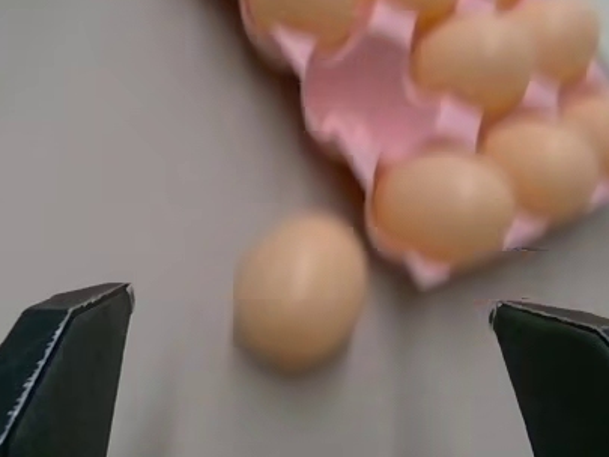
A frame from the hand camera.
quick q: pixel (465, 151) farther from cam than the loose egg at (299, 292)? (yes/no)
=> Yes.
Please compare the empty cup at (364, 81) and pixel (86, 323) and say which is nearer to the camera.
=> Pixel (86, 323).
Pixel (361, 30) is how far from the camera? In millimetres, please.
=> 233 millimetres.
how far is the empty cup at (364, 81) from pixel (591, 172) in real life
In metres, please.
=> 0.090 metres.
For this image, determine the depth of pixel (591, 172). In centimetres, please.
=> 22.4 centimetres.
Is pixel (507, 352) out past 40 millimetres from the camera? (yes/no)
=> Yes.
